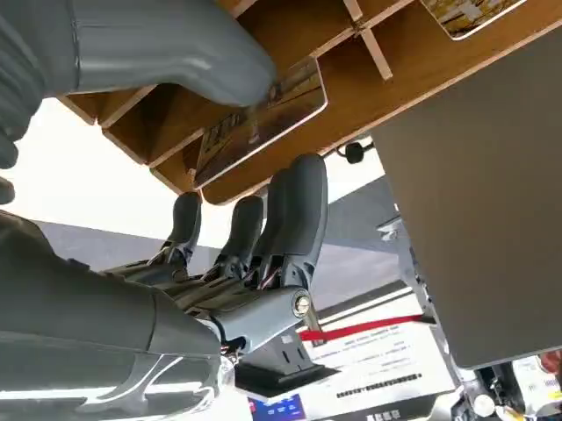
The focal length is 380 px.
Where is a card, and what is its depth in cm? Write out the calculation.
Pixel: (262, 117)
Edge pixels: (194, 169), (321, 78)
Span in the image = sqrt((321 - 194)^2 + (169 - 78)^2) = 156 px
Physical span: about 5.5 cm
Distance from the camera = focal length * physical span / span in the image = 380 * 5.5 / 156 = 13.4 cm
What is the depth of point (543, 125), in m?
0.251
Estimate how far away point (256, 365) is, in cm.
141.0
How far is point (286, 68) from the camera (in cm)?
13.7
